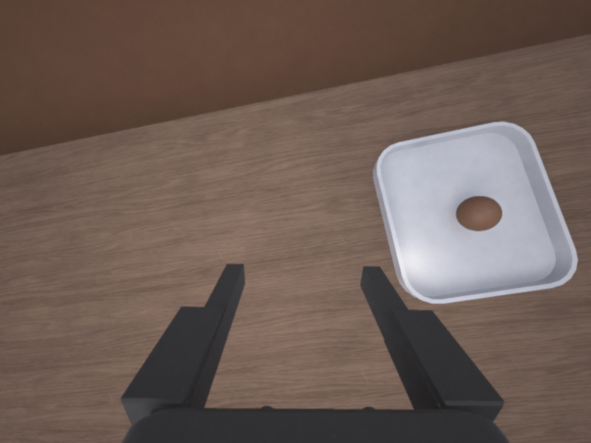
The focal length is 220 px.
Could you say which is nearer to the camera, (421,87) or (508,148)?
(508,148)

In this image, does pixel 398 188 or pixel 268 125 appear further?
pixel 268 125

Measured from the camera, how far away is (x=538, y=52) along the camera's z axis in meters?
0.28

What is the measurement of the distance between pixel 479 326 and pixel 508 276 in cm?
6.4

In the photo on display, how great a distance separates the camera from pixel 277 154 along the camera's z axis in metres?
0.30

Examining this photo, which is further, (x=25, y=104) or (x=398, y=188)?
(x=25, y=104)

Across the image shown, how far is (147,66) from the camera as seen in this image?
16.79 inches

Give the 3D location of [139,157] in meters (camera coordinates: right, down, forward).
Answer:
(-0.236, -0.096, 0.324)

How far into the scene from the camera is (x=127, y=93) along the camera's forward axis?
0.48m

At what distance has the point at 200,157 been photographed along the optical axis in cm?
31.2

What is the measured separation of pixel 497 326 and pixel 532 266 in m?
0.08

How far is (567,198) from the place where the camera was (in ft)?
0.82

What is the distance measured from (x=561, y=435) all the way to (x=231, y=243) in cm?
41.0

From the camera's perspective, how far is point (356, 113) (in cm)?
29.5

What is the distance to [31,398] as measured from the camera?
0.29 m

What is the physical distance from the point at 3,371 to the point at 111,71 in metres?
0.52

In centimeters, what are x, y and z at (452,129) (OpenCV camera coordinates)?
(20.2, -11.9, 27.7)
